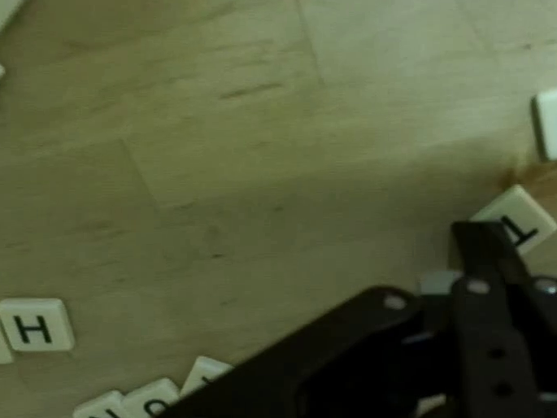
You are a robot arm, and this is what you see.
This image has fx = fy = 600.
- Is the spot at pixel [536, 277] further away from the camera than the spot at pixel [411, 171]?
[A] Yes
[B] No
- B
- Is the spot at pixel [201, 14] further away from the camera than the spot at pixel [205, 293]?
[A] No
[B] Yes
- A
- Say how far the spot at pixel [346, 72] is from the spot at pixel [154, 67].
[A] 1.6 cm
[B] 2.7 cm
[C] 4.8 cm
[D] 8.4 cm
- C
- I'd like the distance from the camera to the spot at pixel [331, 72].
[A] 14.9 cm
[B] 8.1 cm
- A
- Depth to the spot at pixel [154, 67], please.
[A] 30.2 cm
[B] 59.3 cm
[C] 15.4 cm
- C
